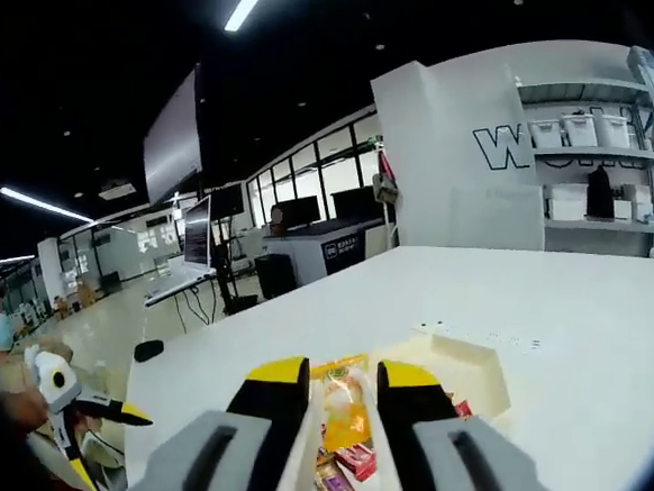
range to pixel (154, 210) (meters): 5.06
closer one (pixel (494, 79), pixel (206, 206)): pixel (206, 206)
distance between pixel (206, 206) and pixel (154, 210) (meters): 6.14
